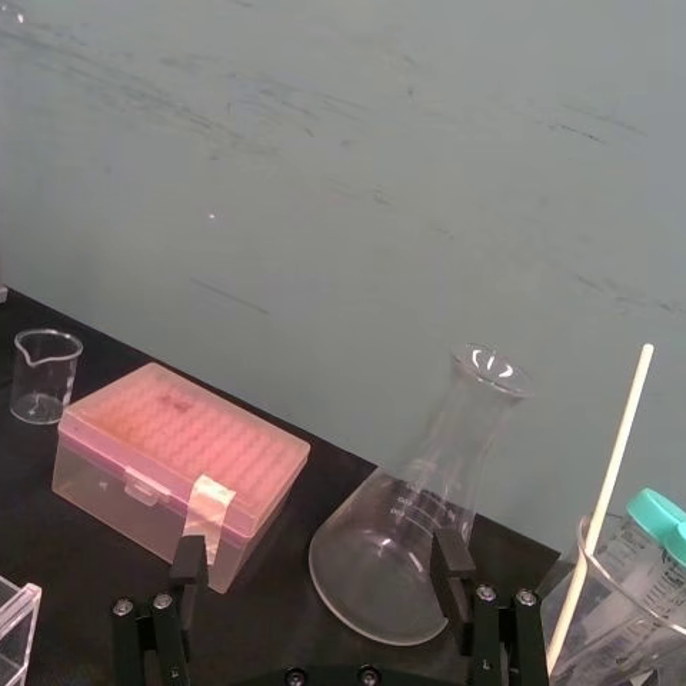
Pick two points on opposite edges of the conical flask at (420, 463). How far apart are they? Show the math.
Real size ≈ 15.4 cm
Edge pixels: (361, 635), (461, 349)
Size in pixels = sqrt((461 - 361)^2 + (635 - 349)^2) = 303 px
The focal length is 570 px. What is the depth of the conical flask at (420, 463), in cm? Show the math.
Depth = focal length * real size / size in pixels = 570 * 15.4 / 303 = 29.0 cm
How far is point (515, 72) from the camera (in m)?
0.544
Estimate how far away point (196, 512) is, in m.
0.268
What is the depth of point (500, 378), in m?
0.260
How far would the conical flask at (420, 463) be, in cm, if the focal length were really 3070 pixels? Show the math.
Depth = focal length * real size / size in pixels = 3070 * 15.4 / 303 = 156.0 cm
